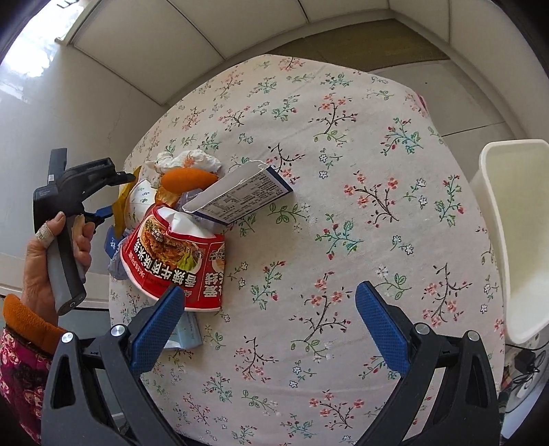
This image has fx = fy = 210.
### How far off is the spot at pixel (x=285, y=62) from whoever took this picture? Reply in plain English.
The camera sees the spot at pixel (x=285, y=62) at a depth of 27.7 cm.

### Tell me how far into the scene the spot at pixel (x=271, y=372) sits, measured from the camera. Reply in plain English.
The estimated depth of the spot at pixel (x=271, y=372) from the camera is 18.3 cm.

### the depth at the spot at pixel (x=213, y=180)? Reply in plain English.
In this image, the depth of the spot at pixel (x=213, y=180) is roughly 21.3 cm.

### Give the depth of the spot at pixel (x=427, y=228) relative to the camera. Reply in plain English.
From where the picture was taken, the spot at pixel (x=427, y=228) is about 15.1 cm away.

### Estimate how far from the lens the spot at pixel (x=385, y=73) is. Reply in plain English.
From where the picture was taken, the spot at pixel (x=385, y=73) is about 46.3 cm away.

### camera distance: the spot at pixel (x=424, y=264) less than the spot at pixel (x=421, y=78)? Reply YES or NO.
YES.

